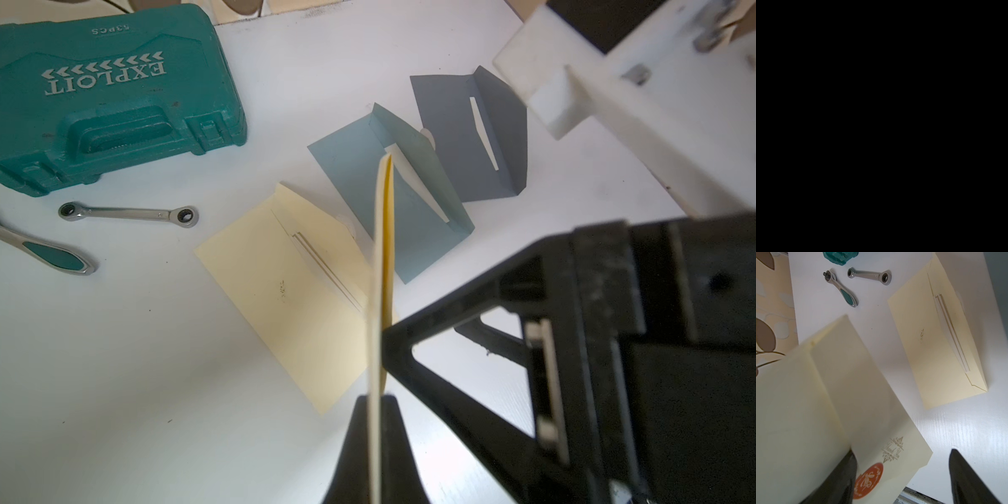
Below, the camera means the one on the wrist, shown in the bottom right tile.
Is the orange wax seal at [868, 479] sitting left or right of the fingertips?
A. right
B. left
B. left
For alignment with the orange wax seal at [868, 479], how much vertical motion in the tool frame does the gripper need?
1.7 cm down
